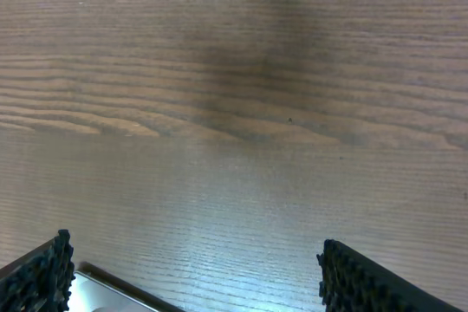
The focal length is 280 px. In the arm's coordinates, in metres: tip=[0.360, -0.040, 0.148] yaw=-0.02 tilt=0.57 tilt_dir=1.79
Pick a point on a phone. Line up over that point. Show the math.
Phone: at (101, 294)
Going straight down, the gripper lands at: (228, 211)
Gap right in the picture ≈ -0.117 m
Gap up in the picture ≈ -0.079 m
Picture right, in the arm's axes = (cos(yaw), sin(yaw)) = (cos(-0.02), sin(-0.02)) = (1.000, -0.020)
Picture up, in the arm's axes = (-sin(yaw), cos(yaw)) = (0.020, 1.000)
Move = gap right × picture right + gap up × picture up = -0.117 × (1.000, -0.020) + (-0.079) × (0.020, 1.000) = (-0.119, -0.077) m
Goal = tip + move = (0.360, -0.040) + (-0.119, -0.077) = (0.241, -0.117) m
Distance to move = √((-0.119)² + (-0.077)²) = 0.142 m
Lined up to begin with (within 0.02 m)? 0.142 ≥ 0.02, so no
